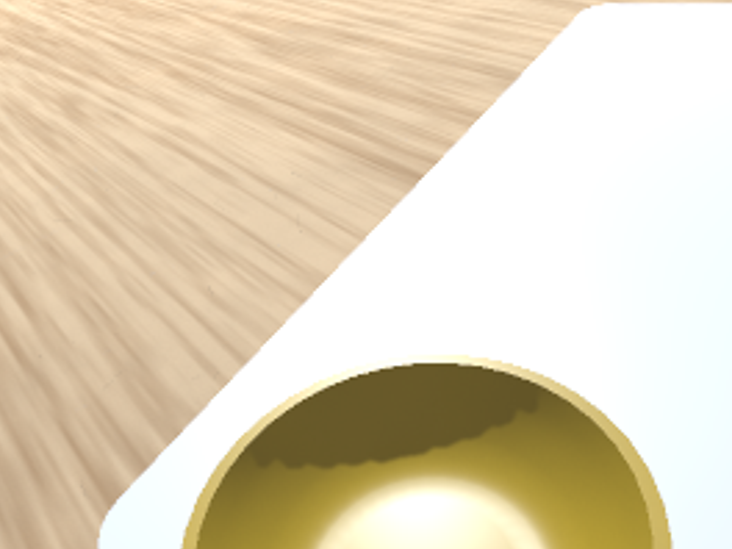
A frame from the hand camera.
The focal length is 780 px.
Find the distance between the point at (84,420) and the camera. [inches] Reply in plain English.
Answer:
Roughly 8.5 inches from the viewpoint.
Depth reading at the point at (639,481) in inches? Reply in plain English.
Answer:
5.7 inches, roughly.
the depth at the point at (411,1) in inches? Reply in plain English.
Answer:
Its depth is about 18.7 inches.
Depth estimate for the point at (275,237), please. [inches] Reply in plain English.
Answer:
Roughly 10.9 inches.
Is the gap between the camera and the point at (483,342) smaller than 10 inches? Yes or no?
Answer:
yes
